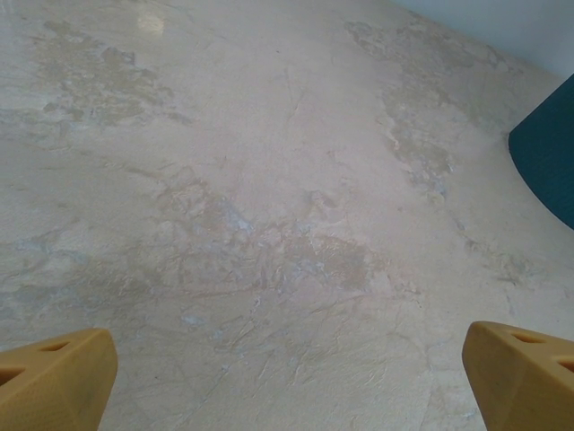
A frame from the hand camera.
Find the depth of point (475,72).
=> 21.8 in.
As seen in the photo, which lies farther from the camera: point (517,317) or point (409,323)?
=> Point (517,317).
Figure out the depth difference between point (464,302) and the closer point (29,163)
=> 2.8 in.
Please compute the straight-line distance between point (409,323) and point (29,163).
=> 11.1 in.
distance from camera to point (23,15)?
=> 11.1 in.
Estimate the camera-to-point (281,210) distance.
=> 10.7 in.
